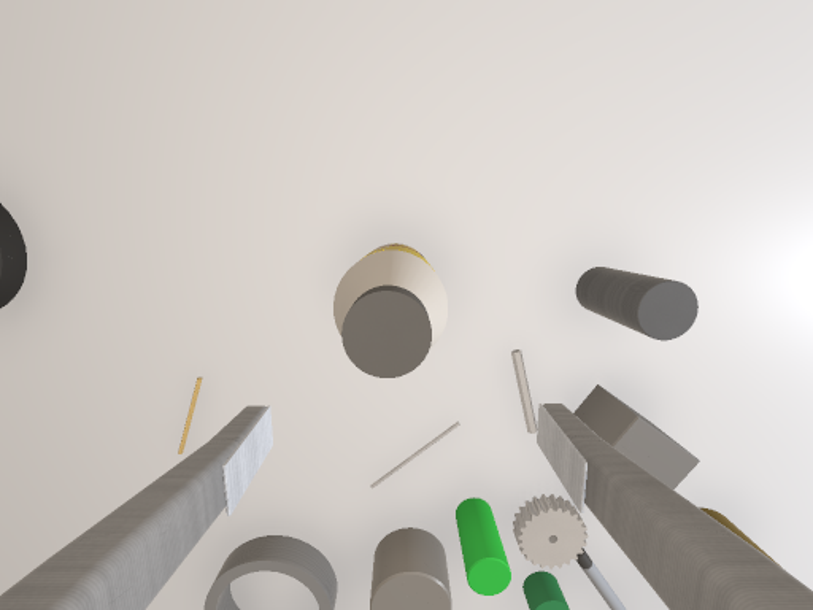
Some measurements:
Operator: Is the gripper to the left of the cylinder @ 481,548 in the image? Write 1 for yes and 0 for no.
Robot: 1
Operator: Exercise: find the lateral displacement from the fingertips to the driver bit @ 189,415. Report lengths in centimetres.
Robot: left by 15.3 centimetres
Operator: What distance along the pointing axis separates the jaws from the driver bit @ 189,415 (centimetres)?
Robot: 15.4 centimetres
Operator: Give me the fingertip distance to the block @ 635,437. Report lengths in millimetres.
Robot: 185 millimetres
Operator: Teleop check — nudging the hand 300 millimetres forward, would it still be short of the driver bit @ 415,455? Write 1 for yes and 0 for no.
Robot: 0
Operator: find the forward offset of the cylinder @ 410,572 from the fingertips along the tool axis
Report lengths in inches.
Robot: 4.5 inches
